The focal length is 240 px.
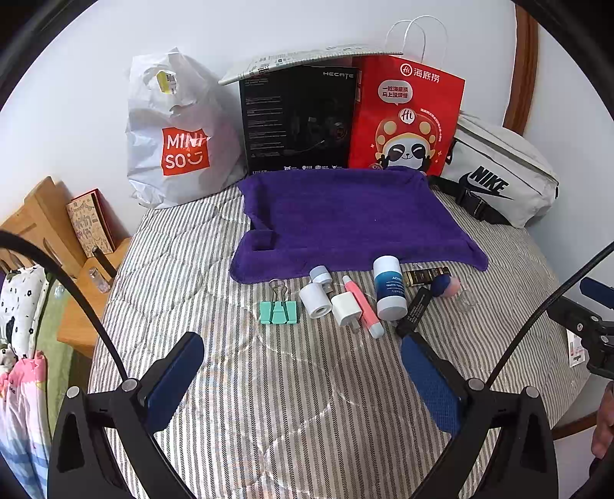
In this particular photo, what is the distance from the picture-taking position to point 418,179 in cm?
41.5

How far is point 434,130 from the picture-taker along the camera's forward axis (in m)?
0.375

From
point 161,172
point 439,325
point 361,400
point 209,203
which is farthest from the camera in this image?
point 209,203

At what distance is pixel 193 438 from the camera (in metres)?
0.173

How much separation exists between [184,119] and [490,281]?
542mm

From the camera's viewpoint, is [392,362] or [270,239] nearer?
[392,362]

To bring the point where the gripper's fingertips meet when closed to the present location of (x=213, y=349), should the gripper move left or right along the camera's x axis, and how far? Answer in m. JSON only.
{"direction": "left", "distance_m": 0.100}

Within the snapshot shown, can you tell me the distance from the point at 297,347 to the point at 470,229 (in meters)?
0.401

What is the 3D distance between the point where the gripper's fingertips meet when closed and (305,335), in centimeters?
13.1

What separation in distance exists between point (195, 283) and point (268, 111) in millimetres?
320

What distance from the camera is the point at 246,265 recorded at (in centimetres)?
28.8

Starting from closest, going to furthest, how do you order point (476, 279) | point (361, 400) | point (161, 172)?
1. point (361, 400)
2. point (476, 279)
3. point (161, 172)

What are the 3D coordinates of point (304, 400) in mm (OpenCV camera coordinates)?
(1, 133, 207)

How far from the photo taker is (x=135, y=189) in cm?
37.2

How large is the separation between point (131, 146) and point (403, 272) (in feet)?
1.639

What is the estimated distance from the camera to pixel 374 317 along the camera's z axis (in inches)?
9.84

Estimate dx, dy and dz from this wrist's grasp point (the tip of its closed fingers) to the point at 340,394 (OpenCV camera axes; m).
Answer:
(0.038, 0.094, 0.079)

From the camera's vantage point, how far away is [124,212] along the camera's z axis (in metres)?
0.559

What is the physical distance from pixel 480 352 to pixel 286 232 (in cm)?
32.8

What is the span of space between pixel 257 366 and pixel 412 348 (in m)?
0.181

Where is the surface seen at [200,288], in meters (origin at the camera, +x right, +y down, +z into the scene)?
(-0.137, 0.030, 0.294)

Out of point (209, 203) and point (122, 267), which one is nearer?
point (122, 267)

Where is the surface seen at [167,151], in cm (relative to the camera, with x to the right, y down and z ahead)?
(-23.0, -19.5, 31.5)

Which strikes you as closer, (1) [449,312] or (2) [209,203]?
(1) [449,312]

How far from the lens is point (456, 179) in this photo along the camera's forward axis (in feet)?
1.448

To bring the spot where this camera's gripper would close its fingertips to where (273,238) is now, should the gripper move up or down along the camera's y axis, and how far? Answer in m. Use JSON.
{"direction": "up", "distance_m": 0.075}

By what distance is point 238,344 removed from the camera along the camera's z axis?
0.808 feet
